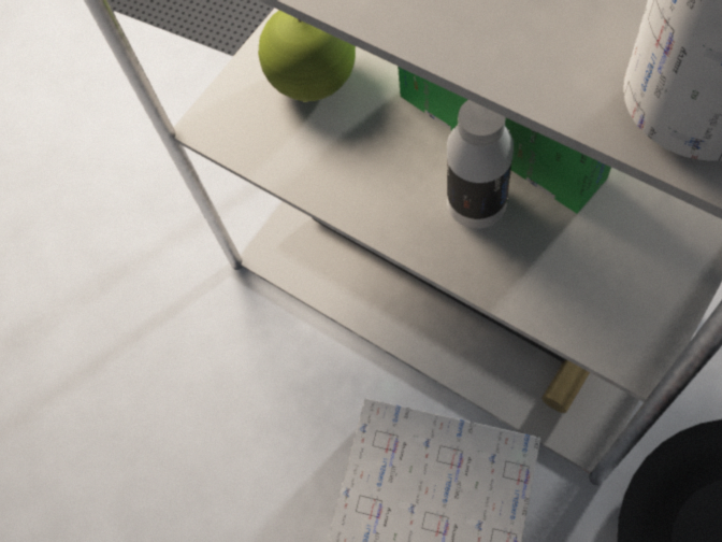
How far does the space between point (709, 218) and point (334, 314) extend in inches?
15.57

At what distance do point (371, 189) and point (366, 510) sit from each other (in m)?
0.287

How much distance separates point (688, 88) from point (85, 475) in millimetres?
710

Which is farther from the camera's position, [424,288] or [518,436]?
[424,288]

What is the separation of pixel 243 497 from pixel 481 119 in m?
0.463

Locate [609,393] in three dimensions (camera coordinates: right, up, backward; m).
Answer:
(0.242, -0.119, -0.815)

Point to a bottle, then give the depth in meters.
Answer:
(478, 167), 0.556 meters

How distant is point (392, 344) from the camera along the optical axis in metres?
0.858

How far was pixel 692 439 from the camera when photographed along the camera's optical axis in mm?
776

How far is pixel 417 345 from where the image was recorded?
2.804 feet

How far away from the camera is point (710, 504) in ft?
2.516

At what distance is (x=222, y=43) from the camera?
7.011 feet

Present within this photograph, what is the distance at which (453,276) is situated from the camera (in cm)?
61.5

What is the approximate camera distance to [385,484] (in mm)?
747

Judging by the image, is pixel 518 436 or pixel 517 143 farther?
pixel 518 436

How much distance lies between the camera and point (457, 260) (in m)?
0.620

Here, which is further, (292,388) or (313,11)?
(292,388)

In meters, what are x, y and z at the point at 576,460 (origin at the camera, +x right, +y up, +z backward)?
(0.204, -0.179, -0.792)
